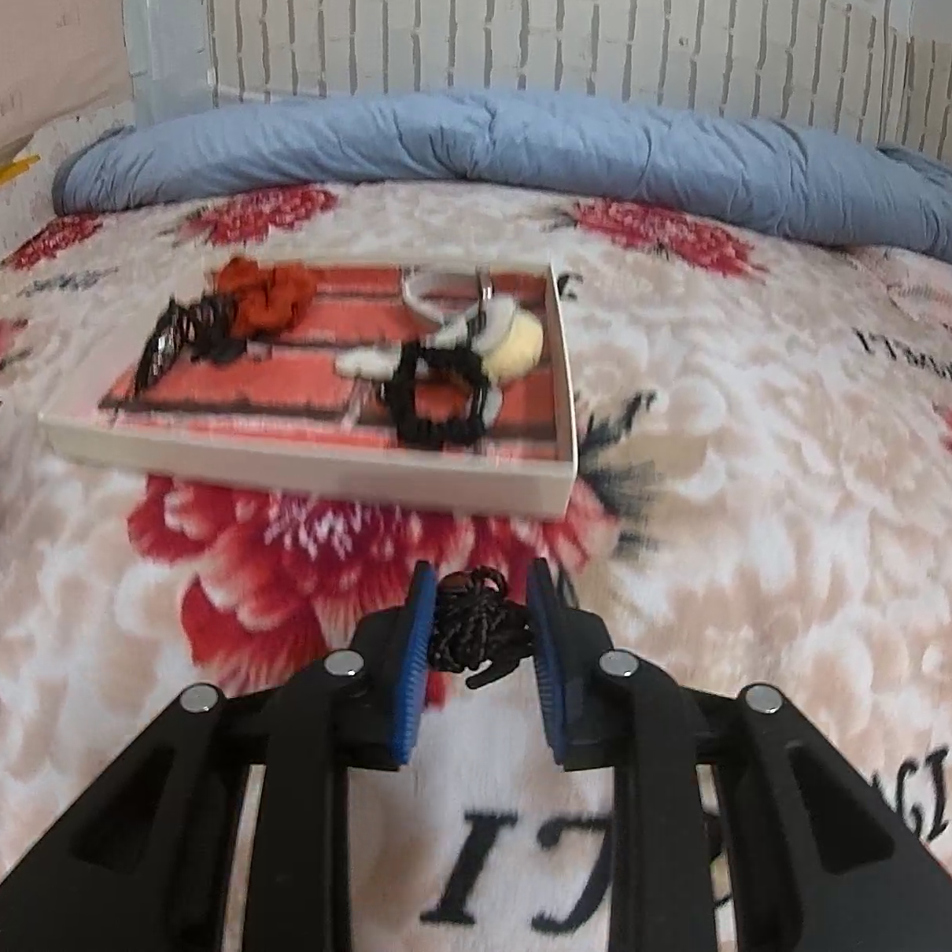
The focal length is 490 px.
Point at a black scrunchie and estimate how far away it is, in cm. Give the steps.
Position in the image: (461, 431)
Edge pixels: (380, 392), (486, 401)
Size in the image = sqrt((486 - 380)**2 + (401 - 392)**2) = 106 px
Actual size ~ 5.8 cm
Depth = focal length * actual size / size in the image = 490 * 5.8 / 106 = 26.8 cm
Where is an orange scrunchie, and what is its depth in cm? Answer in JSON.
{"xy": [273, 297], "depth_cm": 32.3}
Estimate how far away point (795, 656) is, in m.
0.169
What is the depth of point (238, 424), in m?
0.268
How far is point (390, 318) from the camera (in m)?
0.360
